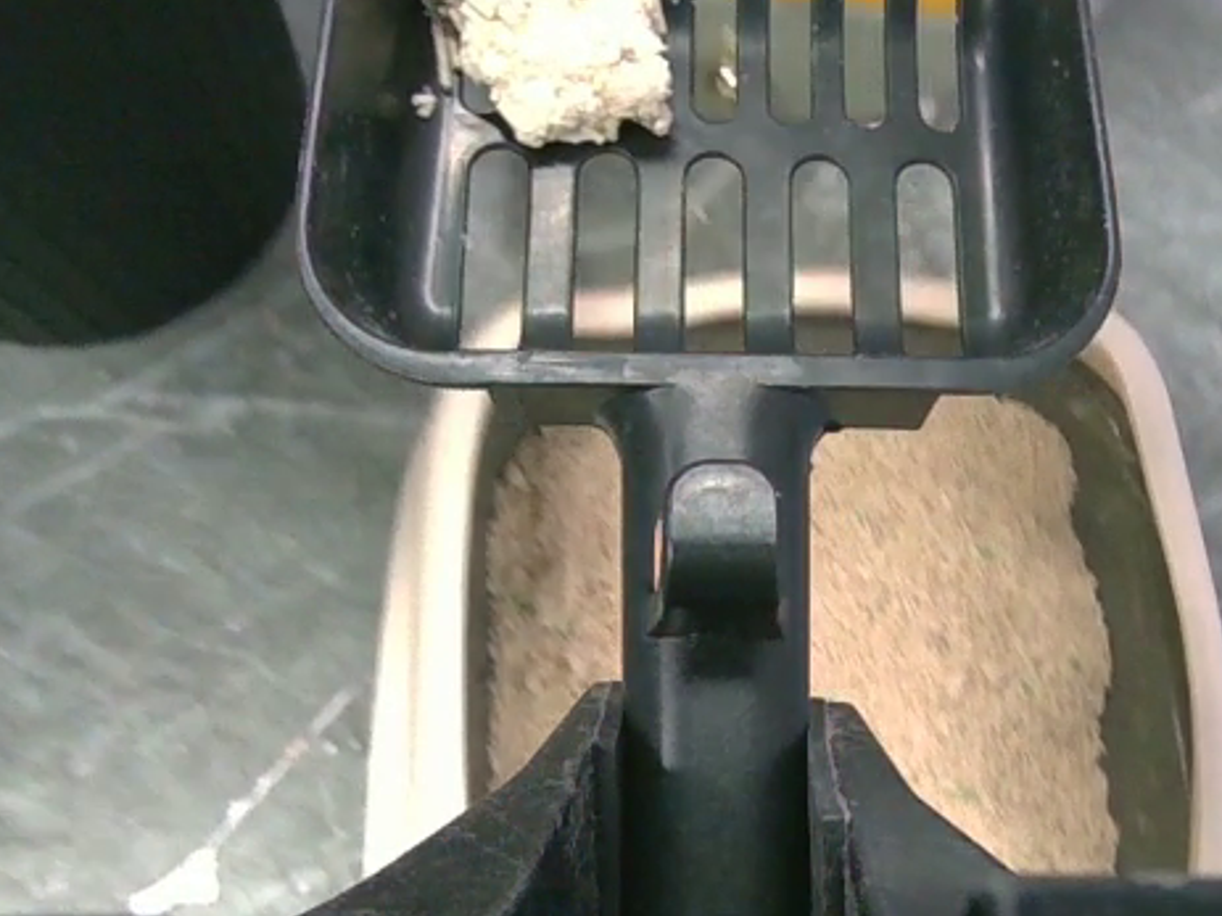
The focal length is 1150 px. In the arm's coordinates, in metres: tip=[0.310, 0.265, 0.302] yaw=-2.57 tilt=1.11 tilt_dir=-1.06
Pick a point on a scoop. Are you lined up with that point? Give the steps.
Scoop: at (698, 162)
Spot straight below the gripper: (736, 721)
Offset right in the picture ≈ -0.007 m
Offset up in the picture ≈ 0.082 m
Picture right, in the arm's axes = (cos(yaw), sin(yaw)) = (cos(-2.57), sin(-2.57)) = (-0.841, -0.541)
Picture up, in the arm's axes = (-sin(yaw), cos(yaw)) = (0.541, -0.841)
Move = offset right * picture right + offset up * picture up = -0.007 * (-0.841, -0.541) + 0.082 * (0.541, -0.841) = (0.050, -0.065) m
Goal = tip + move = (0.310, 0.265) + (0.050, -0.065) = (0.360, 0.200) m
Length of the move = sqrt(0.050^2 + (-0.065)^2) = 0.082 m
Lined up (within 0.02 m)? 0.082 >= 0.02, so no
